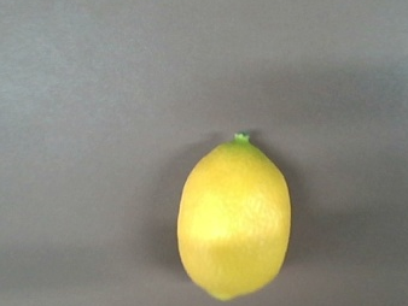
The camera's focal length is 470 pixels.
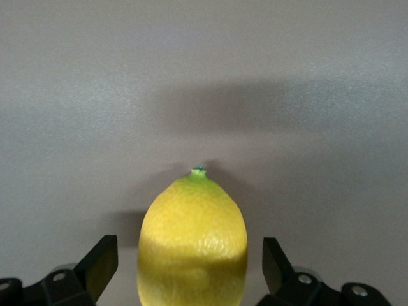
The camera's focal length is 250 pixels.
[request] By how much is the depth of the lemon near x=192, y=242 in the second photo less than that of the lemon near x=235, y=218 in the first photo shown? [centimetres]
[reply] 11.9
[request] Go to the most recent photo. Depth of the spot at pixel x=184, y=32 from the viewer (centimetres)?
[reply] 15.2
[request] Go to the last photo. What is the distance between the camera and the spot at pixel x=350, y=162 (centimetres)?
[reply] 17.0
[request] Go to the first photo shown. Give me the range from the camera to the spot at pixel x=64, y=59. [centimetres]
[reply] 28.3
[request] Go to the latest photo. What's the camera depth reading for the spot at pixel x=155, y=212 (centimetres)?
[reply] 13.3
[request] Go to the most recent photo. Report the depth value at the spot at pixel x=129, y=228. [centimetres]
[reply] 17.3
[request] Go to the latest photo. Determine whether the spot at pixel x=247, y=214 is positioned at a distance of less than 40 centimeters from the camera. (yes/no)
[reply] Yes
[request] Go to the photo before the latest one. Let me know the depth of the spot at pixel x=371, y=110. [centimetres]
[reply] 28.6
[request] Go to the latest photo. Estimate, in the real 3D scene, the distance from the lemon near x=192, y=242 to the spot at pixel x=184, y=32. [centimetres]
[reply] 12.2
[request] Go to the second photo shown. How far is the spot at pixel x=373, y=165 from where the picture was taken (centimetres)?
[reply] 17.1
